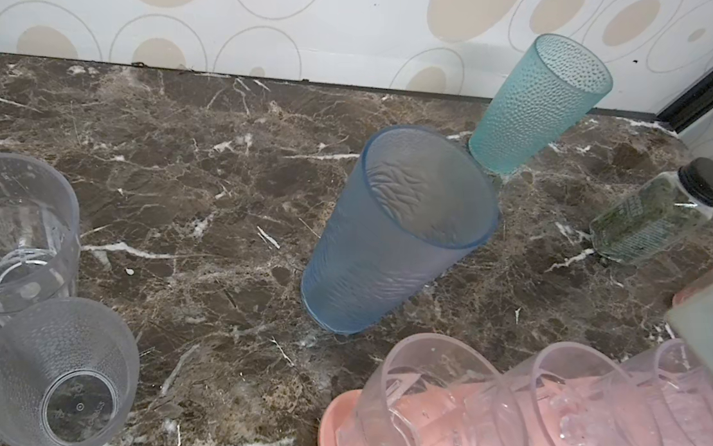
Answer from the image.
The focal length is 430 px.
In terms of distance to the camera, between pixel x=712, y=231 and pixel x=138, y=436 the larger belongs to pixel x=712, y=231.
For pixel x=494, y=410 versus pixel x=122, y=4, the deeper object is pixel x=122, y=4.
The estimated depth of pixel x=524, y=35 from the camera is 24 inches.
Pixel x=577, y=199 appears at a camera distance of 22 inches.
